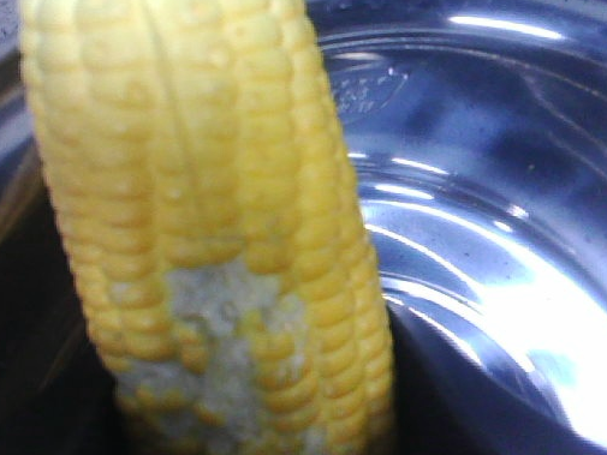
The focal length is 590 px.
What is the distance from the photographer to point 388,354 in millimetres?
97

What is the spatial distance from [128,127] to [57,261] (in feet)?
0.256

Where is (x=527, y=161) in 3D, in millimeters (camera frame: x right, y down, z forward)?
(60, -18, 165)

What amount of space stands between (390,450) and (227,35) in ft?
0.227

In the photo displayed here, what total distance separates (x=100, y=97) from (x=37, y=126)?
0.013m

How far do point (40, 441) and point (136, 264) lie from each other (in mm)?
25

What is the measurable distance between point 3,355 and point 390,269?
0.363 ft

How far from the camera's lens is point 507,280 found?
182mm

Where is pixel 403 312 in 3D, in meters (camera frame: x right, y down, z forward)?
(0.025, 0.021, 0.154)

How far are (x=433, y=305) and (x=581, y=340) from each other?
1.59 inches

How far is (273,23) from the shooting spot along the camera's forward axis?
0.075 metres

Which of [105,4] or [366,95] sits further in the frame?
[366,95]

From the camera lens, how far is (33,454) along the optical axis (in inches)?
2.80

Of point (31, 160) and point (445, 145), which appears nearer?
point (31, 160)

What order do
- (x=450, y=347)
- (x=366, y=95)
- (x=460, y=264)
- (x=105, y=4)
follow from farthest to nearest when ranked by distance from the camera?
1. (x=460, y=264)
2. (x=366, y=95)
3. (x=450, y=347)
4. (x=105, y=4)

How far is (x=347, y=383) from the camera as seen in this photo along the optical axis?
0.090 m

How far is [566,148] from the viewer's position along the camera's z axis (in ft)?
0.510

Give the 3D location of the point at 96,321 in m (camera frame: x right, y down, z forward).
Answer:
(-0.030, 0.013, 0.084)

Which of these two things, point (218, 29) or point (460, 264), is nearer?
point (218, 29)

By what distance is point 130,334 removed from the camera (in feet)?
0.269

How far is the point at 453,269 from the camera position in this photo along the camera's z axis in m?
0.184

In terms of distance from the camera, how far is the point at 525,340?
17.9 cm

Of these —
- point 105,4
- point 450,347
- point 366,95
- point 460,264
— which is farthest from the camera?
point 460,264
